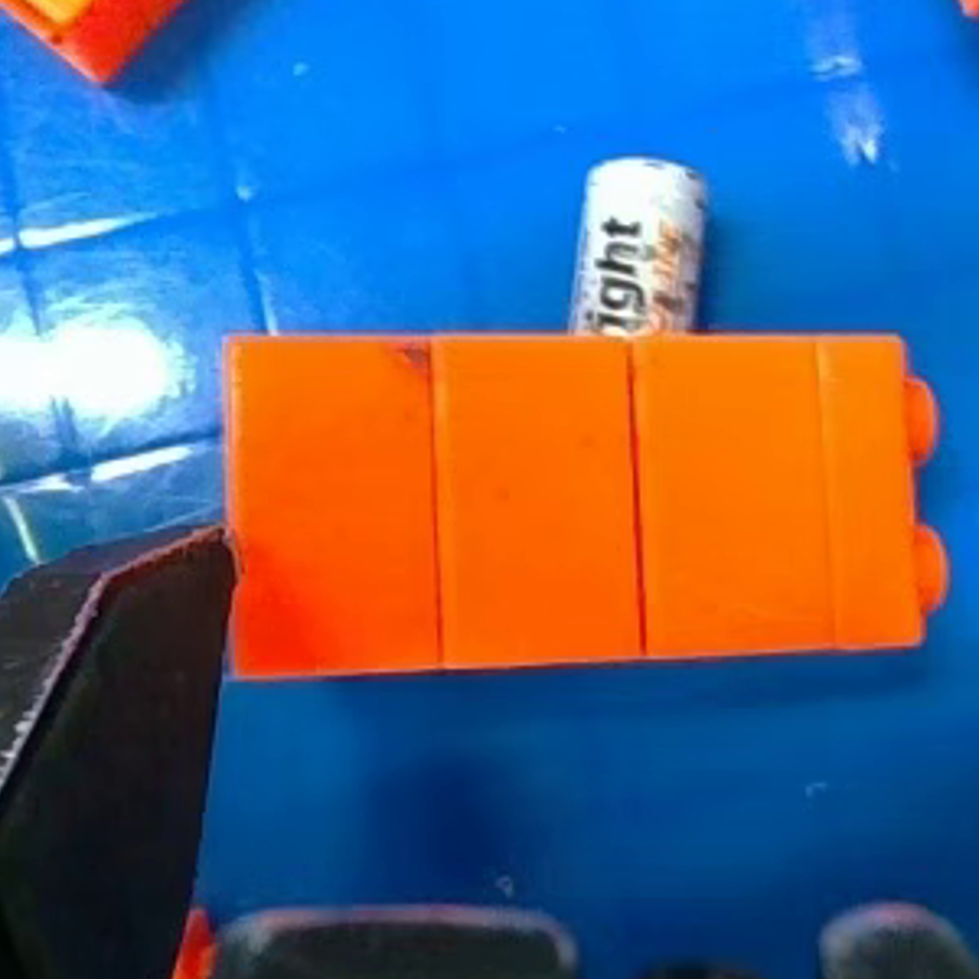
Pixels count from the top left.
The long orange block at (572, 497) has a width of 17 millimetres.
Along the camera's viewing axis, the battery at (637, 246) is 131 millimetres out.
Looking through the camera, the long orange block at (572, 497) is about 115 millimetres away.
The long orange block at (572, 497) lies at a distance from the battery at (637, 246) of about 32 millimetres.
